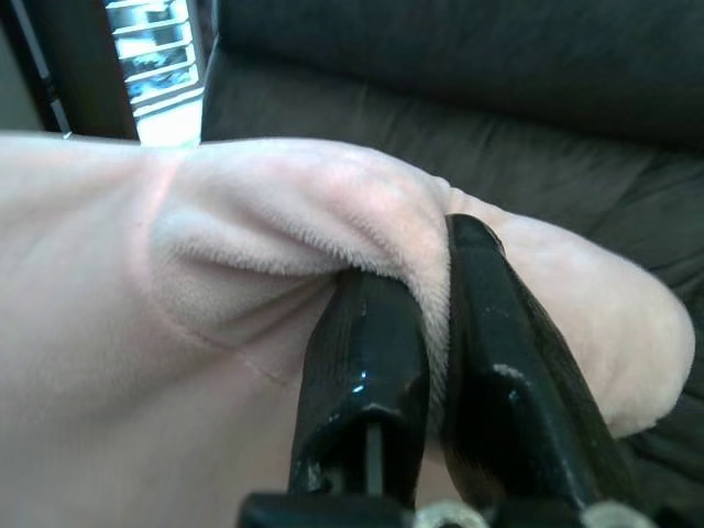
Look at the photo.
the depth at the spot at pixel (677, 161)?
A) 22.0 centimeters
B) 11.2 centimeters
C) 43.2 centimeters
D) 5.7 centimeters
C
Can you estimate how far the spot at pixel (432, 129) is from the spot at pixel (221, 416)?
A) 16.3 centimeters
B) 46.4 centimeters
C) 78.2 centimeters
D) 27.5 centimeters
B
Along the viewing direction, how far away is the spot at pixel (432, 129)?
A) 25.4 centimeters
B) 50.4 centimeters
B
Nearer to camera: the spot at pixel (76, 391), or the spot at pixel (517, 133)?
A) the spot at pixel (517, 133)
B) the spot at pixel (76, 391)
B
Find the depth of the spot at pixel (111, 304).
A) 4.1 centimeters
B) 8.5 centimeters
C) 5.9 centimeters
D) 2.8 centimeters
B
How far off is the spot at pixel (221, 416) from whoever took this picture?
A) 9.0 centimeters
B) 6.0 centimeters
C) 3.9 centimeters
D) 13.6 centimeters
A
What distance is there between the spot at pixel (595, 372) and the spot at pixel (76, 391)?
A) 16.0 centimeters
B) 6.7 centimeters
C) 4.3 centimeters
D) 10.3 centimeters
D
